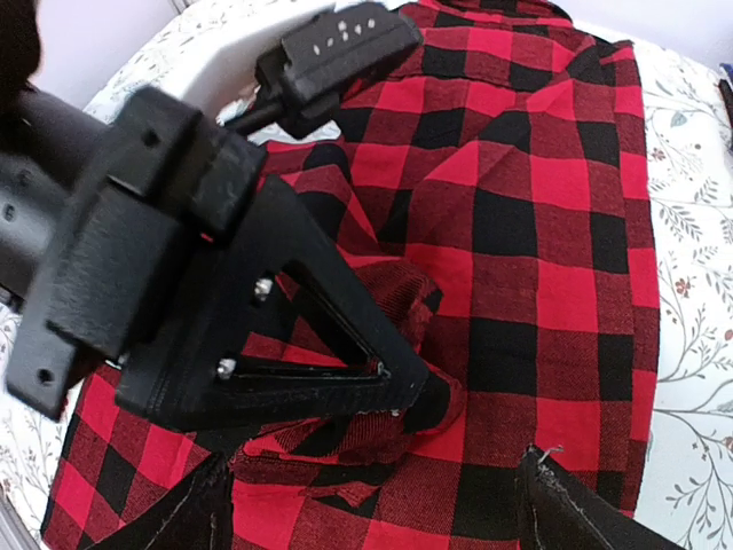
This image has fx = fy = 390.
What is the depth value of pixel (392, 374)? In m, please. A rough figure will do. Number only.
0.11
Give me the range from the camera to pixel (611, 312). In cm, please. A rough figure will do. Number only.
19
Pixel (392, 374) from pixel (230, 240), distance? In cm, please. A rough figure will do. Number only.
6
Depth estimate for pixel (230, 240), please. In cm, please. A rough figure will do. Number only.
8
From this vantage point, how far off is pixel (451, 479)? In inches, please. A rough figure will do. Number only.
7
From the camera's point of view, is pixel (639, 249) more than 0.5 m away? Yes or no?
No
